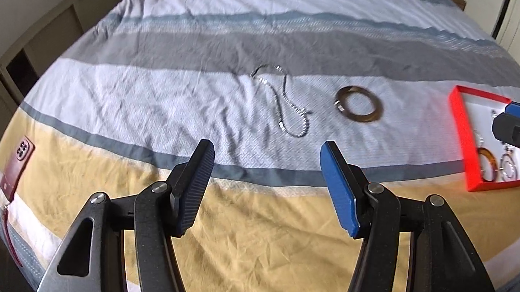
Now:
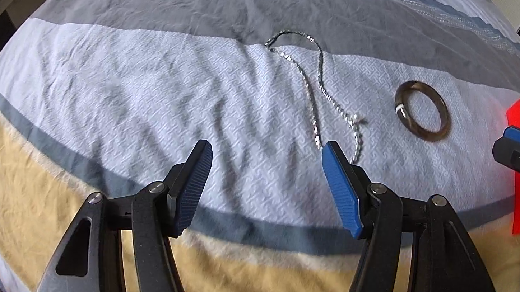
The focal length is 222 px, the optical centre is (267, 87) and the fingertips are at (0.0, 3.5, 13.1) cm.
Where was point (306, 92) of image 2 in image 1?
[274, 99]
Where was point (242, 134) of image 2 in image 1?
[238, 123]
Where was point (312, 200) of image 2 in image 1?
[278, 154]
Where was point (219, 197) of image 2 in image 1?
[227, 157]
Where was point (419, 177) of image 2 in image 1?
[351, 142]
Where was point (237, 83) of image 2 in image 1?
[234, 98]
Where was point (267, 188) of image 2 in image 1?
[253, 150]
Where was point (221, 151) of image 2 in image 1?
[227, 133]
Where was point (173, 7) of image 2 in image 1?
[187, 53]
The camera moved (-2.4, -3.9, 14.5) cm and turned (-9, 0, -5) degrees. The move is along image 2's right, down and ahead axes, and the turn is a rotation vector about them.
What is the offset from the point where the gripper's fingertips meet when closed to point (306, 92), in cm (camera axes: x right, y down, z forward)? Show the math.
Same point in image 1: (274, 99)
Lens distortion: small
Corrected for the turn = (274, 99) rotated by (9, 0, 5) degrees = (274, 65)
Shift in x = 274 − 306 = -32 px
Pixels from centre = 274 − 267 = 7 px
Depth = (focal length × move right − pixels from centre × move ahead) ÷ shift = (222 × (-2.4) − 7 × 14.5) ÷ (-32) = (-532.8 − 101.5) ÷ (-32) = -634.3 ÷ (-32) = 19.8 cm
Right of the camera = (x − centre x) × depth ÷ focal length = (306 − 267) × 19.8 ÷ 222 = 3.5 cm
Down from the camera = (y − centre y) × depth ÷ focal length = (92 − 87) × 19.8 ÷ 222 = 0.4 cm
From the fingertips = (right, down, depth) − fingertips = (3.5, 0.4, 19.8) − (0.0, 3.5, 13.1) = (3.5, -3.1, 6.7) cm
Between the fingers? no
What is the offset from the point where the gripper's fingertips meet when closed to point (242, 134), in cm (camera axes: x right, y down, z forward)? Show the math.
Same point in image 1: (238, 123)
Lens distortion: small
Corrected for the turn = (238, 123) rotated by (9, 0, 5) degrees = (237, 85)
Shift in y = 85 − 134 = -49 px
Pixels from centre = 85 − 87 = -2 px
Depth = (focal length × move down − pixels from centre × move ahead) ÷ shift = (222 × (-3.9) − (-2) × 14.5) ÷ (-49) = (-865.8 − (-29)) ÷ (-49) = -836.8 ÷ (-49) = 17.1 cm
Right of the camera = (x − centre x) × depth ÷ focal length = (242 − 267) × 17.1 ÷ 222 = -1.9 cm
Down from the camera = (y − centre y) × depth ÷ focal length = (134 − 87) × 17.1 ÷ 222 = 3.6 cm
From the fingertips = (right, down, depth) − fingertips = (-1.9, 3.6, 17.1) − (0.0, 3.5, 13.1) = (-1.9, 0.1, 4.0) cm
Between the fingers? no
